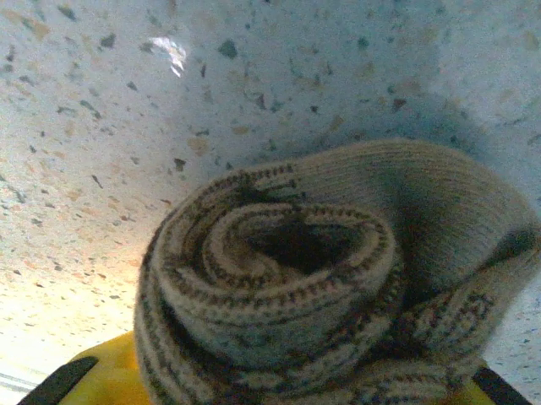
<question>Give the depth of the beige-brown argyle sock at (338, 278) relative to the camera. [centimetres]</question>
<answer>5.4 centimetres.</answer>
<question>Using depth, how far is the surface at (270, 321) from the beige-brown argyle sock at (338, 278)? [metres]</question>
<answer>0.013 metres.</answer>
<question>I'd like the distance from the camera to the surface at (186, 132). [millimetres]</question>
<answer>61 millimetres.</answer>
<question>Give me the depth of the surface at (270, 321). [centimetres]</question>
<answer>5.0 centimetres.</answer>
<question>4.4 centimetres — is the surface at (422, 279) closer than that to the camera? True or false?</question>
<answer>False.</answer>
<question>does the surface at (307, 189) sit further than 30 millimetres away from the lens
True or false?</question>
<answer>True.</answer>
